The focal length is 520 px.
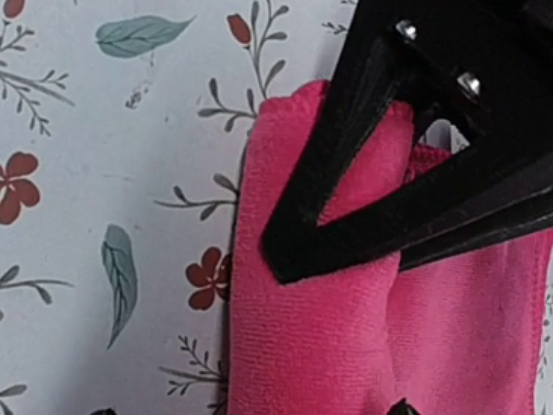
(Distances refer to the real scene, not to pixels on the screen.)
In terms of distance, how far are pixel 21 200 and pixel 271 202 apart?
65 millimetres

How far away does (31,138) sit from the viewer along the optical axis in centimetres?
12.0

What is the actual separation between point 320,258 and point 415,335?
0.261 feet

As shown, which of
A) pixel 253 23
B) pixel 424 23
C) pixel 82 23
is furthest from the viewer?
pixel 253 23

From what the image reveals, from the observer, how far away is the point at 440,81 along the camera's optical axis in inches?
4.41

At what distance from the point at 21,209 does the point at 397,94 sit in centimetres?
10.1

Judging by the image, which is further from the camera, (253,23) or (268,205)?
(253,23)

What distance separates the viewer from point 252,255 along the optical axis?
0.438 ft

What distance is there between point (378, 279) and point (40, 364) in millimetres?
86

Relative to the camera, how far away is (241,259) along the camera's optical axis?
0.446 ft

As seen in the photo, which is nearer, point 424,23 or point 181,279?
point 424,23

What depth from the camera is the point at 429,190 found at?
106 mm

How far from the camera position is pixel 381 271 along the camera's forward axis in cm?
11.9

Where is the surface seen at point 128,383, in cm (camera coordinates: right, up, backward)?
(-3.9, -4.8, -13.1)

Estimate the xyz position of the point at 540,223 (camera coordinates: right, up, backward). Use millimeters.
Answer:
(69, -5, -124)

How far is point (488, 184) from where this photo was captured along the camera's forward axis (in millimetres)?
97

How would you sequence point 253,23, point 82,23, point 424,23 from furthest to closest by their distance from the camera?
point 253,23, point 82,23, point 424,23

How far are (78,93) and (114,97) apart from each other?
1.0cm

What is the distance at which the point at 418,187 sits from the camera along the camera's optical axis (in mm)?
107

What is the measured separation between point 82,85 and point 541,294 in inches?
8.76

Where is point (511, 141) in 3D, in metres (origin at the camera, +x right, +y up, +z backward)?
(0.046, 0.012, -0.094)

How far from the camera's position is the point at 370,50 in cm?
11.8
